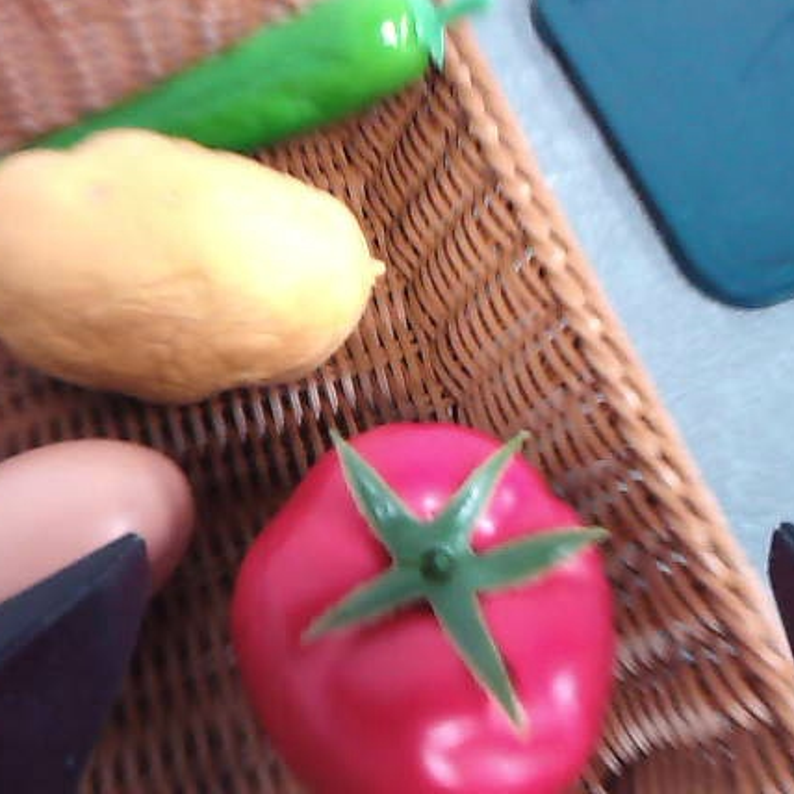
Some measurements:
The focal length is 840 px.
<question>In the camera image, which way does the gripper travel when it goes straight from the glossy red tomato at 425,629 over to the green pepper at 229,91: left or right?</question>
<answer>Left.</answer>
<question>Would the left-right distance between the glossy red tomato at 425,629 and the yellow-orange fruit at 160,266 start shrinking if the glossy red tomato at 425,629 rolled toward the left of the picture?</question>
<answer>Yes.</answer>
<question>Is the horizontal gap from the wicker basket at 524,310 to the right edge bigger than half the image width?</question>
<answer>No.</answer>
<question>Is it true that the green pepper at 229,91 is closer to the camera than the glossy red tomato at 425,629?</question>
<answer>No.</answer>
